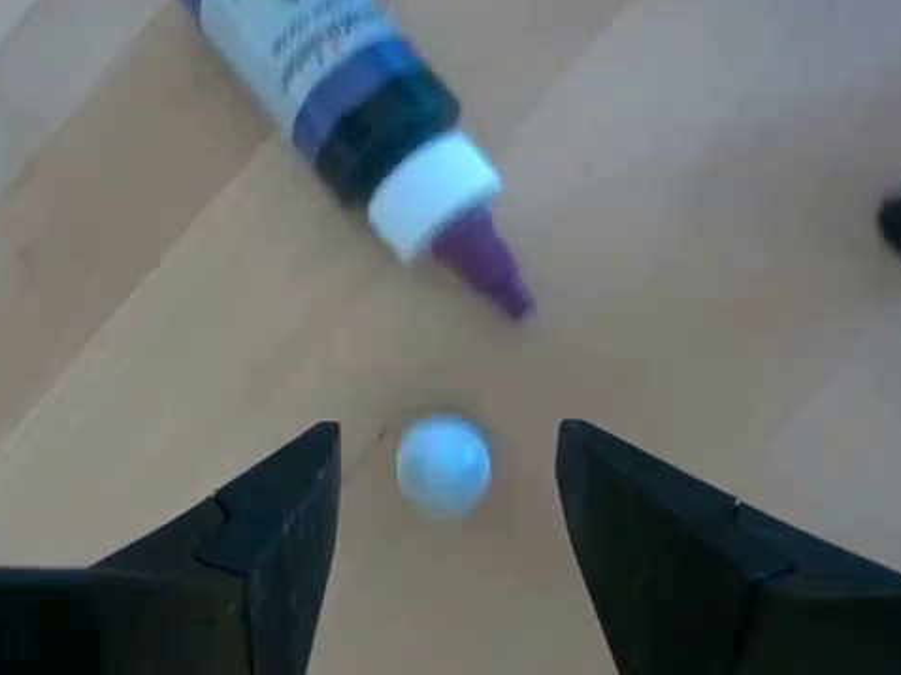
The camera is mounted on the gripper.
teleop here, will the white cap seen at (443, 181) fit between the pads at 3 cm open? Yes
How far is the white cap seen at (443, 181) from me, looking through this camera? The white cap seen at (443, 181) sits about 12.4 cm away.
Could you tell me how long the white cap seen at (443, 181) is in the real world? around 2.7 cm
